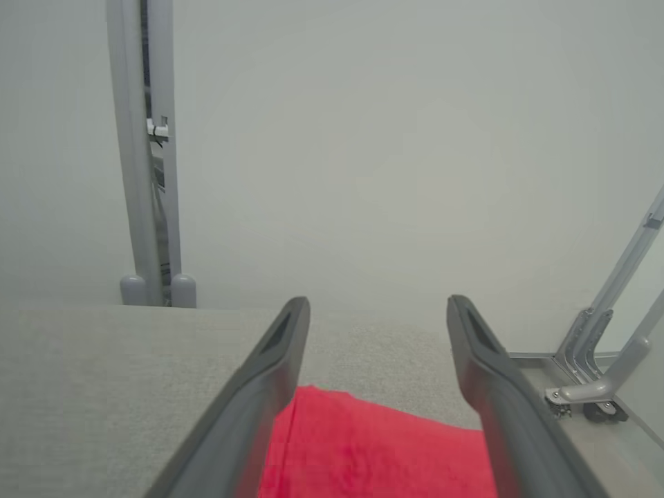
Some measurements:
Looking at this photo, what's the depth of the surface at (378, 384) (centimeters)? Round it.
approximately 29 cm
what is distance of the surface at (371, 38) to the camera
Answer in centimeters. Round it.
approximately 51 cm
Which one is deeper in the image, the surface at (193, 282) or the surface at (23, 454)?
the surface at (193, 282)
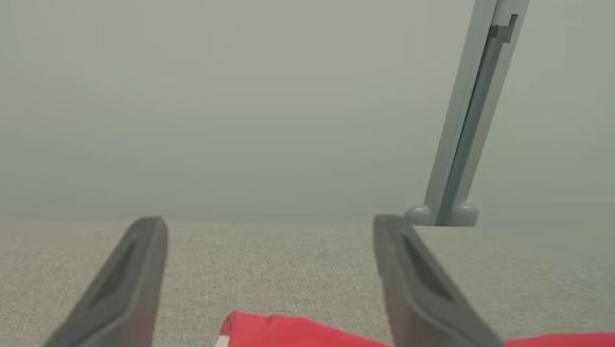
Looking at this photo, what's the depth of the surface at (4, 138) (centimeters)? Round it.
approximately 59 cm
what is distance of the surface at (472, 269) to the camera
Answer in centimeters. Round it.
approximately 37 cm
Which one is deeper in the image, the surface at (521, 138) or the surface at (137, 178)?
the surface at (521, 138)
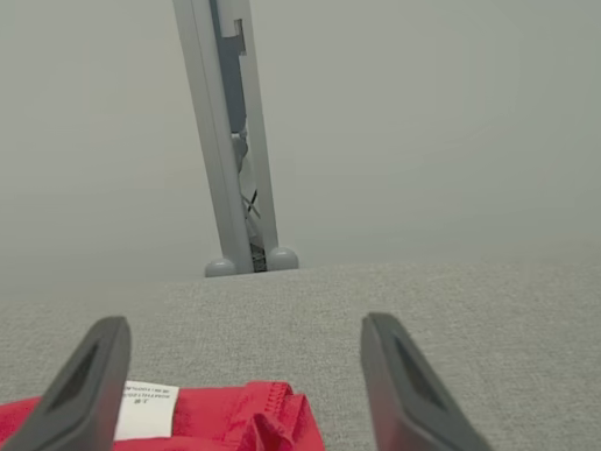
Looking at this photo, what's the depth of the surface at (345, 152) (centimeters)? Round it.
approximately 66 cm
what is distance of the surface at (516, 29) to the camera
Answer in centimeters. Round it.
approximately 62 cm
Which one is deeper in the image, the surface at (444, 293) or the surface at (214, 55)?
the surface at (214, 55)
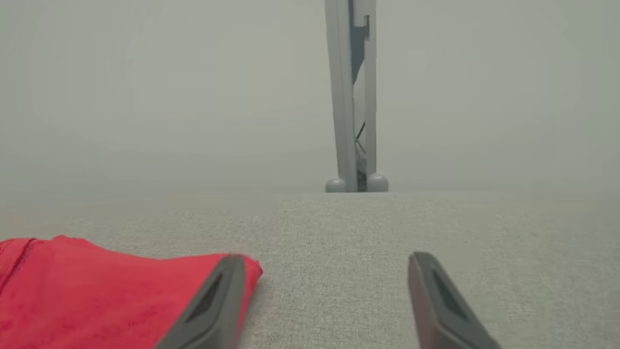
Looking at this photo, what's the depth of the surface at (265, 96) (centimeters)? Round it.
approximately 71 cm
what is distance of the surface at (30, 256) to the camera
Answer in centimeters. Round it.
approximately 30 cm
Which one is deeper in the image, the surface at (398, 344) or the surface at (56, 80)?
the surface at (56, 80)
